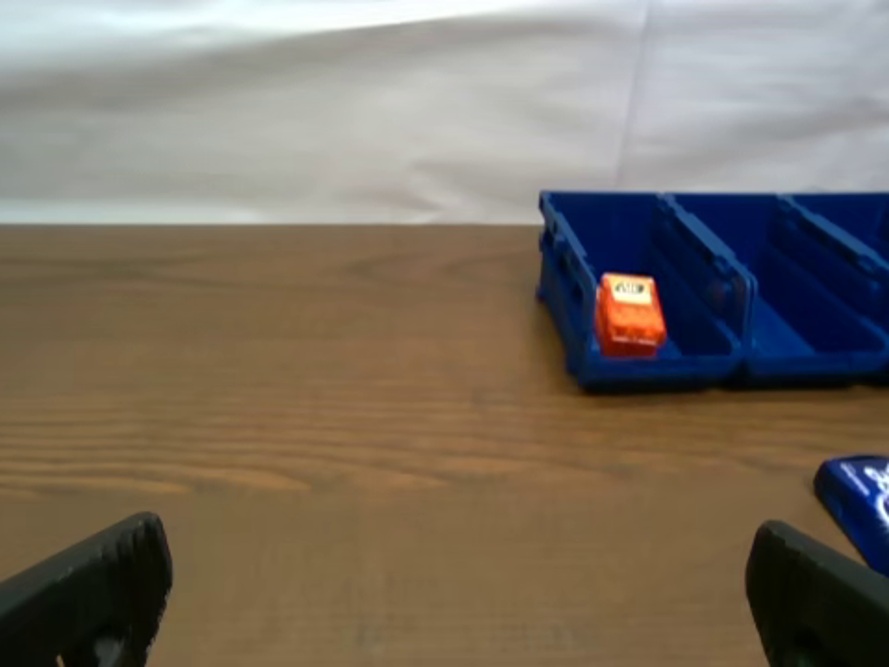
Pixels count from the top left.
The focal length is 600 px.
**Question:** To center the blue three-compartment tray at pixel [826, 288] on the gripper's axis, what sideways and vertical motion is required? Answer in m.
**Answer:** The alignment correction needed for the blue three-compartment tray at pixel [826, 288] in gripper coordinates is 0.247 meters to the right and 0.084 meters down.

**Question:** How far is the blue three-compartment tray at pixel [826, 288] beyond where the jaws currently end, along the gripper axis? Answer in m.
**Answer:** To be level with the blue three-compartment tray at pixel [826, 288], the gripper must still advance 0.336 meters.

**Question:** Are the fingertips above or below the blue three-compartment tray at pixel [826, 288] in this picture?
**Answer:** The fingertips appear below the blue three-compartment tray at pixel [826, 288] in the picture.

